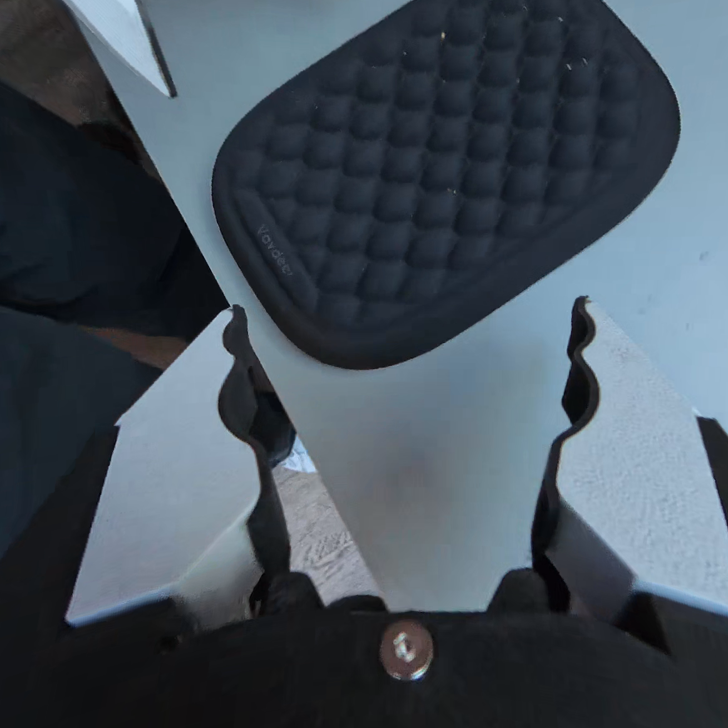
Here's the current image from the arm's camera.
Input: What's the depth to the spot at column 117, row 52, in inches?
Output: 5.9
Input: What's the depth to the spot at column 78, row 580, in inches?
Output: 2.7
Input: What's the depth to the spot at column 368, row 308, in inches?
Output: 6.7
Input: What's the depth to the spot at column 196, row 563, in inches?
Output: 2.7
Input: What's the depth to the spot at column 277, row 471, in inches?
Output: 37.0
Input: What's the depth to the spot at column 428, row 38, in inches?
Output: 6.9
